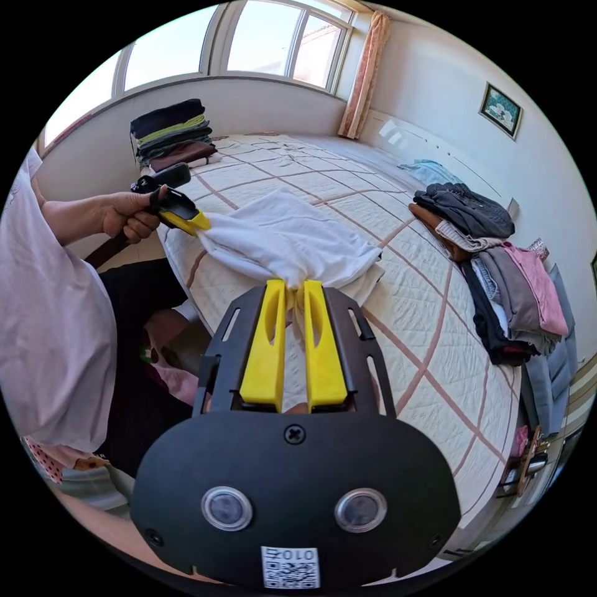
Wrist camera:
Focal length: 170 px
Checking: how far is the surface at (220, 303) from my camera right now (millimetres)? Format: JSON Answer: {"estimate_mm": 263}
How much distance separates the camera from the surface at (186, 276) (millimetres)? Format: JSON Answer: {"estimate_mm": 303}
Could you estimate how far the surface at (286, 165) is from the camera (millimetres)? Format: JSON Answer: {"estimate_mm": 539}
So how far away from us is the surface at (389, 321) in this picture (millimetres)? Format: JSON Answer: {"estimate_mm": 250}
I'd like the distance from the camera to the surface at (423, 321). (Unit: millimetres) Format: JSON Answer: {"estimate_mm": 261}
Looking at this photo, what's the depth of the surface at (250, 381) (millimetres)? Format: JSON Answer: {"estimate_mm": 65}
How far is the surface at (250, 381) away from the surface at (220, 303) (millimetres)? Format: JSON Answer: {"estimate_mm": 225}
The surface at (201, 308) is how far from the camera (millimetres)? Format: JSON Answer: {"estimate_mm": 284}
